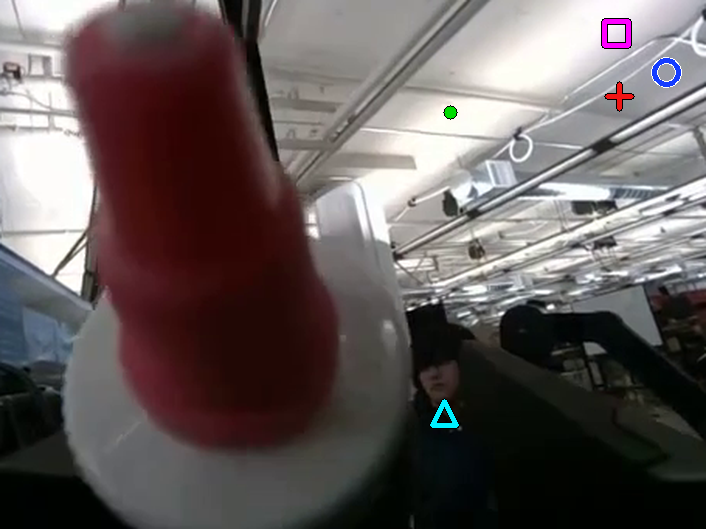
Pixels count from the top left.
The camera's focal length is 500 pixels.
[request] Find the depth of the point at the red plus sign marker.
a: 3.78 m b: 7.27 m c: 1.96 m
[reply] a
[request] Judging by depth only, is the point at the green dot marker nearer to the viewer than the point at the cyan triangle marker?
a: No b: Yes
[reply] a
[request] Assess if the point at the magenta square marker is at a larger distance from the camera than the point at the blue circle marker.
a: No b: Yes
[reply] a
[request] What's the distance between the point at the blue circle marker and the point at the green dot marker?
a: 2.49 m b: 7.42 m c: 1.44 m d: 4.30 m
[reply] c
